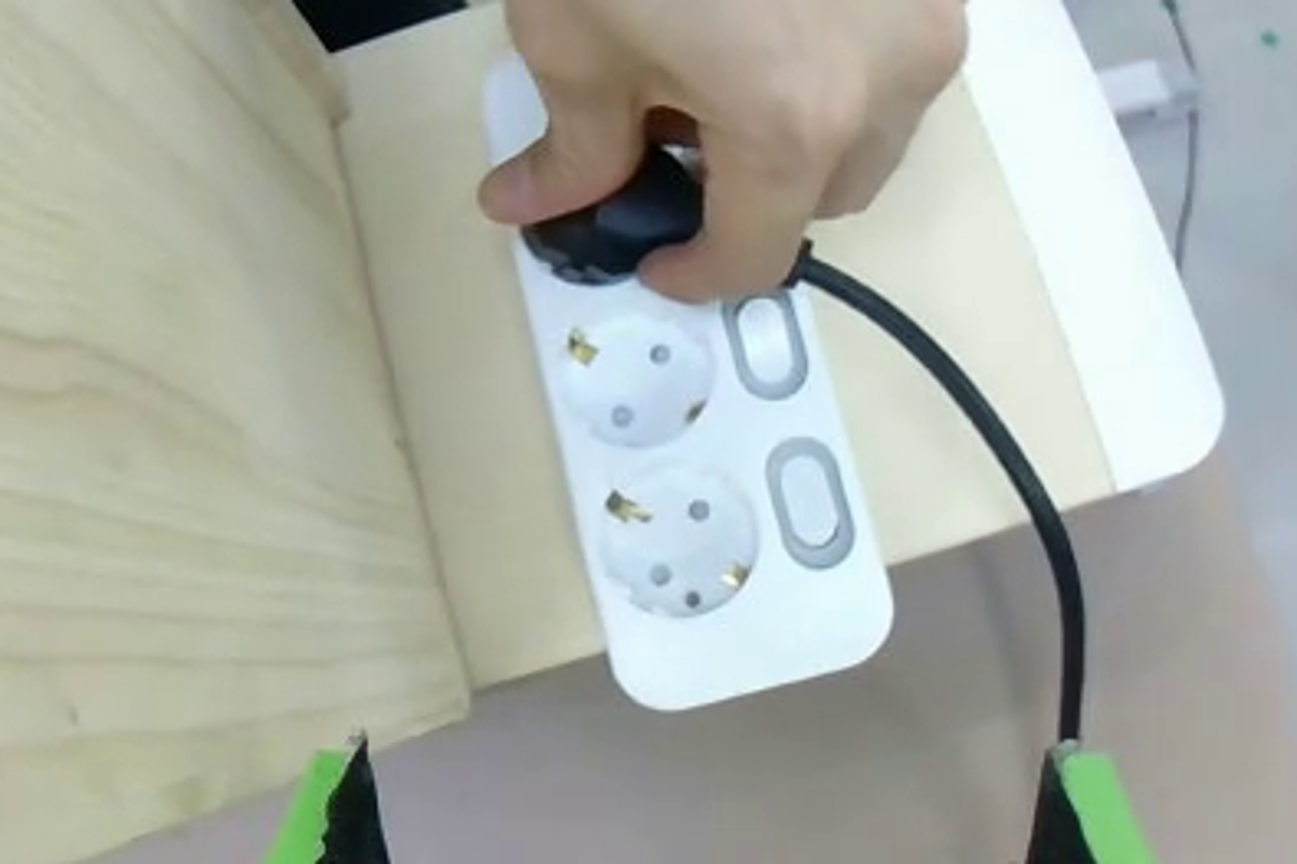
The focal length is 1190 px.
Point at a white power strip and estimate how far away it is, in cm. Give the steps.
Location: (733, 566)
Opposite edges: (568, 481), (838, 413)
Apparent span = sqrt((838 - 568)^2 + (481 - 413)^2) = 278 px
Real span ≈ 6.8 cm
Distance from the camera = focal length * real span / apparent span = 1190 * 6.8 / 278 = 29.1 cm
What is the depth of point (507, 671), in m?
0.324
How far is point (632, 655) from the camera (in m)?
0.281
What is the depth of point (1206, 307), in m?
1.290
